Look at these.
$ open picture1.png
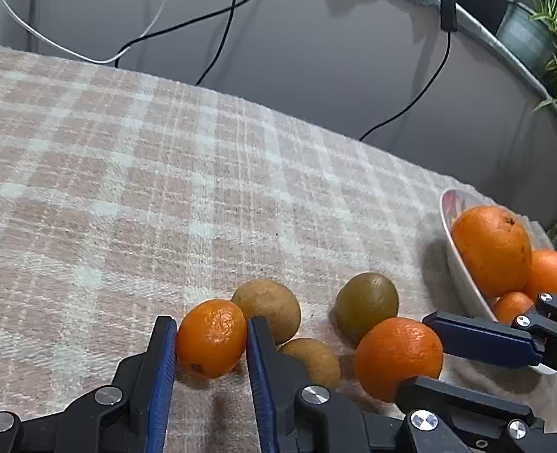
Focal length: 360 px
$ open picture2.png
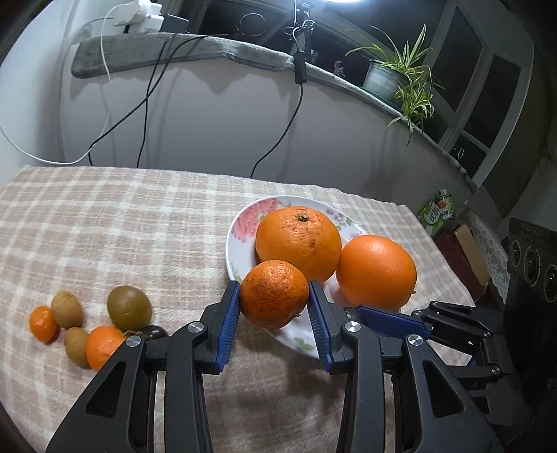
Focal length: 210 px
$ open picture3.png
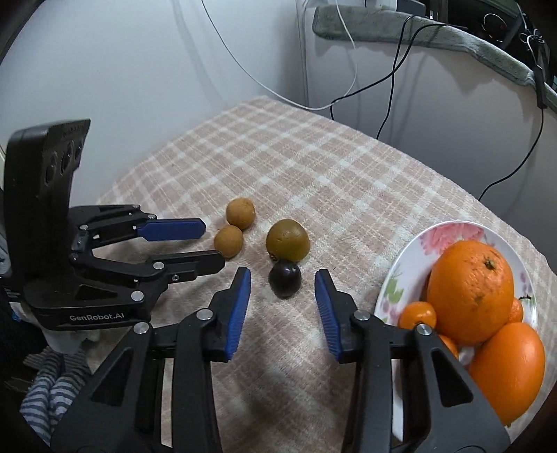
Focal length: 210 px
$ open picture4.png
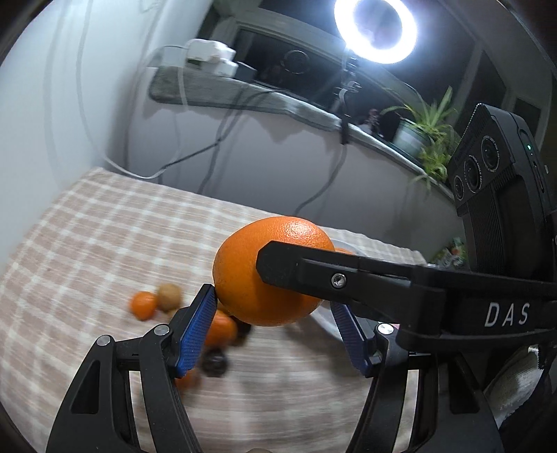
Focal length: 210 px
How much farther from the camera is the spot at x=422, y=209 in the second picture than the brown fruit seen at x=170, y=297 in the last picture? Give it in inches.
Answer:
22.0
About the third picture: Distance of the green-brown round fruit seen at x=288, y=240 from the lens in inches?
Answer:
6.0
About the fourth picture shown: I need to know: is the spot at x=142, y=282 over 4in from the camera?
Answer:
Yes
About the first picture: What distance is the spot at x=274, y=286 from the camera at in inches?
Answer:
5.7
